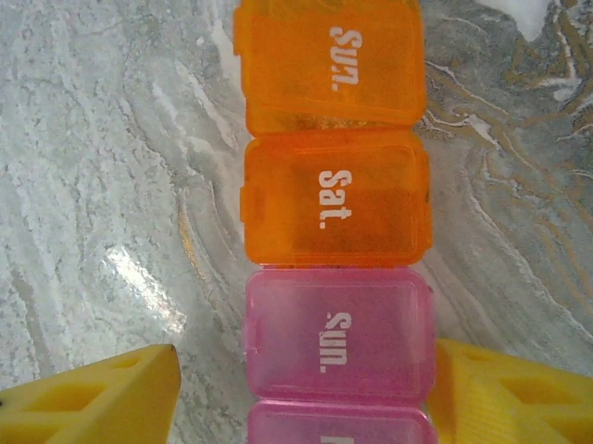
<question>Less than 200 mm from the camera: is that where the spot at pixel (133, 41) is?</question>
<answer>Yep.</answer>
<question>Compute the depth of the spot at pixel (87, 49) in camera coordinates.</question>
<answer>About 4.5 in.</answer>
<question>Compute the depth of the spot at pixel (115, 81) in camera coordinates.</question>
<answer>About 4.4 in.</answer>
